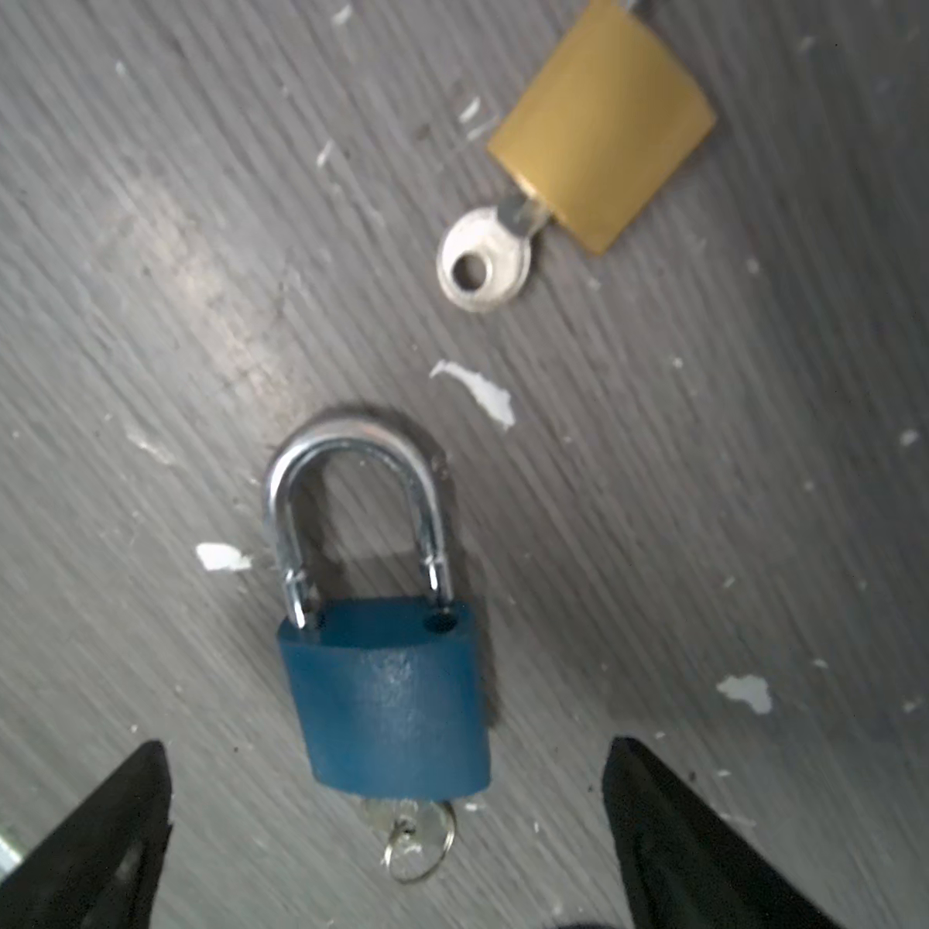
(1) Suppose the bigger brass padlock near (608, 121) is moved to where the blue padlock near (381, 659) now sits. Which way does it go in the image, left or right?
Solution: left
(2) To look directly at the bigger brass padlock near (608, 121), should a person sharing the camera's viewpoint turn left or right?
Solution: right
